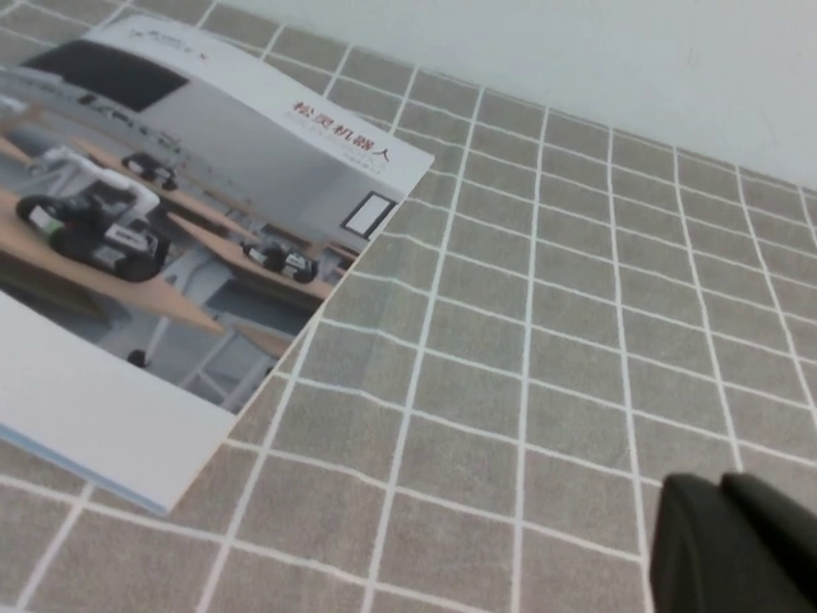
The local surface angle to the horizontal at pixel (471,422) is 0 deg.
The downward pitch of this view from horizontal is 40 deg.
